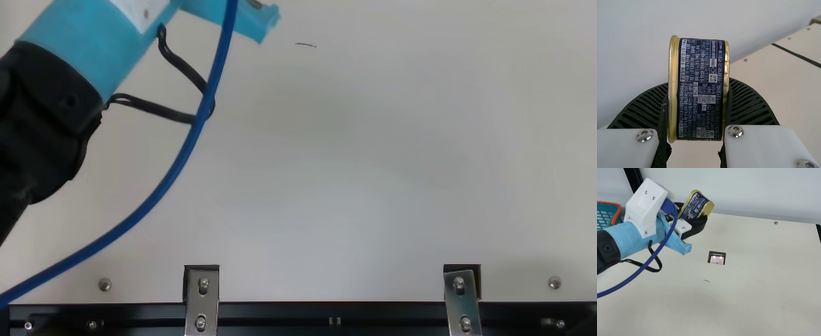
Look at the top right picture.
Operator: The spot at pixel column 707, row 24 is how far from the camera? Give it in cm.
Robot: ~42.2cm
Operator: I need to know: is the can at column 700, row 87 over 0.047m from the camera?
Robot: yep
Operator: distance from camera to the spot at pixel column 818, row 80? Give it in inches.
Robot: ~16.7in
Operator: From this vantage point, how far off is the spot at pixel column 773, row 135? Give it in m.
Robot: ~0.066m
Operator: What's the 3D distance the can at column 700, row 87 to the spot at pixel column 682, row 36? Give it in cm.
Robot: ~33.4cm
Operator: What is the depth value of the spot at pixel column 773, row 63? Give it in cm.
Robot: ~49.4cm
